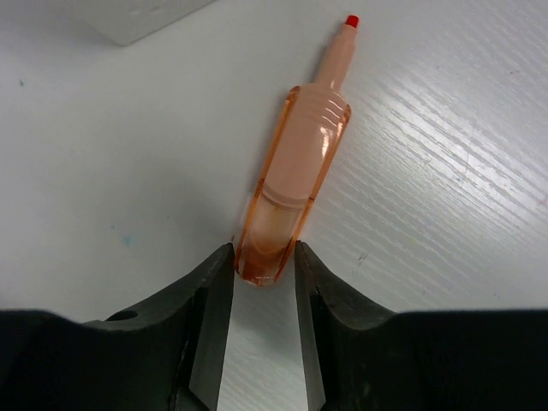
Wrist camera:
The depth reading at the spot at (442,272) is 15.0 centimeters.
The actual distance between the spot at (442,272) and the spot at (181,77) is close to 14.3 centimeters.
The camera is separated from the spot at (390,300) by 15.3 centimeters.
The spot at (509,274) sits 14.9 centimeters from the camera.
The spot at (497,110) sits 14.1 centimeters from the camera.
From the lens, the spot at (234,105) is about 14.6 centimeters away.
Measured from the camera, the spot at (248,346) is 15.9 centimeters away.
